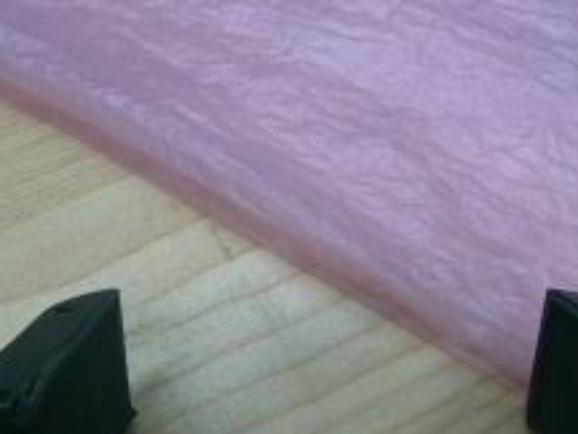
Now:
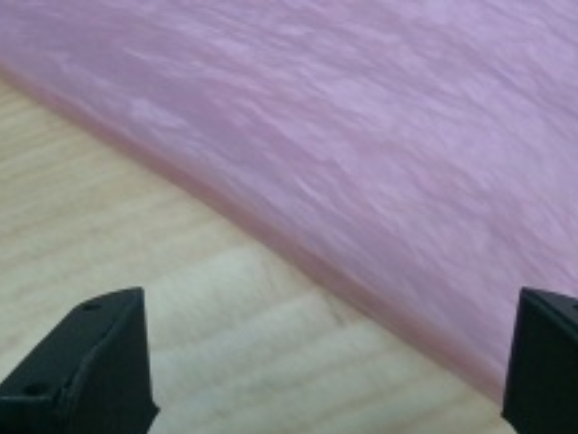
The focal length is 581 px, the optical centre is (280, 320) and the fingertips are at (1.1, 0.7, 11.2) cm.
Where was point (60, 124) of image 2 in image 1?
out of view
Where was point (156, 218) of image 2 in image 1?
[23, 158]
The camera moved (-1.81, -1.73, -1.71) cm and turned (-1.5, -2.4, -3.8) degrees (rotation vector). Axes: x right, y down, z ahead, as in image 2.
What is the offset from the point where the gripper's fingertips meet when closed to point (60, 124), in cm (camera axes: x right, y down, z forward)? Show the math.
In image 1: out of view, so can't triangulate
Depth by eye ≈ 16.2 cm
Right of the camera = (x - centre x) * depth / focal length = (60 - 280) * 16.2 / 581 = -6.1 cm
Down from the camera = (y - centre y) * depth / focal length = (124 - 320) * 16.2 / 581 = -5.5 cm
From the fingertips = (right, down, depth) - fingertips = (-6.1, -5.5, 16.2) - (1.1, 0.7, 11.2) = (-7.2, -6.2, 5.0) cm
Between the fingers? no
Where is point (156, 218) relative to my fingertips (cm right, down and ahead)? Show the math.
In image 1: (23, 158)
Lens distortion: small
With the camera's turn undone = (23, 158) rotated by (1.5, 2.4, 3.8) degrees = (61, 129)
Parallax in x = 61 - 156 = -95 px
Pixels from centre = 61 - 280 = -219 px
Depth = (focal length * move right - pixels from centre * move ahead) / parallax = (581 * (-1.81) - (-219) * (-1.71)) / (-95) = (-1051.61 - 374.49) / (-95) = -1426.1 / (-95) = 15.0 cm
Right of the camera = (x - centre x) * depth / focal length = (156 - 280) * 15.0 / 581 = -3.2 cm
Down from the camera = (y - centre y) * depth / focal length = (218 - 320) * 15.0 / 581 = -2.6 cm
From the fingertips = (right, down, depth) - fingertips = (-3.2, -2.6, 15.0) - (1.1, 0.7, 11.2) = (-4.3, -3.3, 3.8) cm
Between the fingers? no
